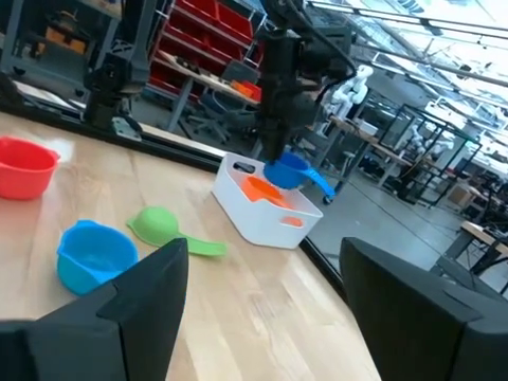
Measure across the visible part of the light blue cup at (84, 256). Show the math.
True span ≈ 6.9 cm
Edge pixels: (59, 274), (120, 233)
Span in the image = √((120 − 59)² + (274 − 233)²) = 73 px
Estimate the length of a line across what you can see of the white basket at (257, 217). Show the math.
True span ≈ 19.5 cm
Edge pixels: (217, 172), (302, 238)
Span in the image = √((302 − 217)² + (238 − 172)²) = 108 px
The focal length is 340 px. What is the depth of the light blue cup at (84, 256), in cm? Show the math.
Distance from the camera = focal length × true span ÷ span in the image = 340 × 6.9 ÷ 73 = 32.1 cm
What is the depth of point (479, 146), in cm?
493.7
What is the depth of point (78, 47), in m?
3.043
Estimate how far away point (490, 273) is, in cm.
272.2
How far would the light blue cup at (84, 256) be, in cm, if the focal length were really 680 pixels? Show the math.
Distance from the camera = focal length × true span ÷ span in the image = 680 × 6.9 ÷ 73 = 64.3 cm
